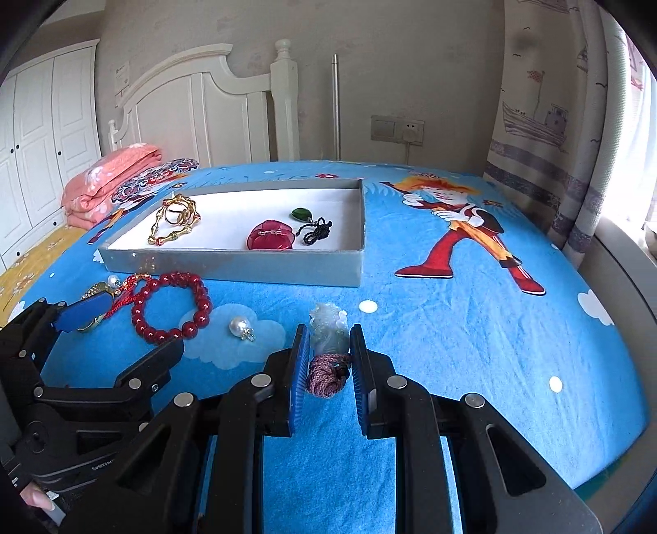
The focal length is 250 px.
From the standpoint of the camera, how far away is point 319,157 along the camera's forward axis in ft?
2.87

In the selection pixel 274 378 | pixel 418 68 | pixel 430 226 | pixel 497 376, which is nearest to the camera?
pixel 274 378

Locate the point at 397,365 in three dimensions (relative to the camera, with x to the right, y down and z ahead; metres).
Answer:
(0.039, 0.054, 0.136)

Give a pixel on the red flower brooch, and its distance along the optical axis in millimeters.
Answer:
[271,240], 207 millimeters

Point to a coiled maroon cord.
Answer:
(327,373)

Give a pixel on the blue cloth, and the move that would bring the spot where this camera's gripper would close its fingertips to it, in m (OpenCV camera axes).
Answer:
(452, 337), offset (0.079, 0.007, 0.020)

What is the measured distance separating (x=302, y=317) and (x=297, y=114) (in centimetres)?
86.4

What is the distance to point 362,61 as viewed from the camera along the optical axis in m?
0.62

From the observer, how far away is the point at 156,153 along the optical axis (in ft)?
3.36

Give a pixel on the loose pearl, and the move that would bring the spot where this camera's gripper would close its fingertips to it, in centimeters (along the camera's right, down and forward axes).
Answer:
(240, 327), offset (-5.8, -0.1, 2.1)

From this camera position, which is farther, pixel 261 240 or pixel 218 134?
pixel 218 134

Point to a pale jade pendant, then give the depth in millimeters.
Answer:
(327, 332), 119 millimeters

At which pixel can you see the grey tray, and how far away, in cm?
(246, 267), 18.9 cm

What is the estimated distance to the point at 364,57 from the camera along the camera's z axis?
0.61 meters

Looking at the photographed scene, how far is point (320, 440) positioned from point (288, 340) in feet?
0.22

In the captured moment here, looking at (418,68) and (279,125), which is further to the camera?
(279,125)

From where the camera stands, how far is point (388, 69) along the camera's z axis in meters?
0.61

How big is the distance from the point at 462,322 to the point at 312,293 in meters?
0.11

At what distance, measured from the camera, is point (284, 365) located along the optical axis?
0.283 feet

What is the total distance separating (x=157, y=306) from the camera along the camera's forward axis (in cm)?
17.7

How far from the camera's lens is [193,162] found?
0.82m

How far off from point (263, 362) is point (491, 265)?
21.7 centimetres

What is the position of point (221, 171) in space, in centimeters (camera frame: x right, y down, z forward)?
(-24.6, -22.7, 50.6)
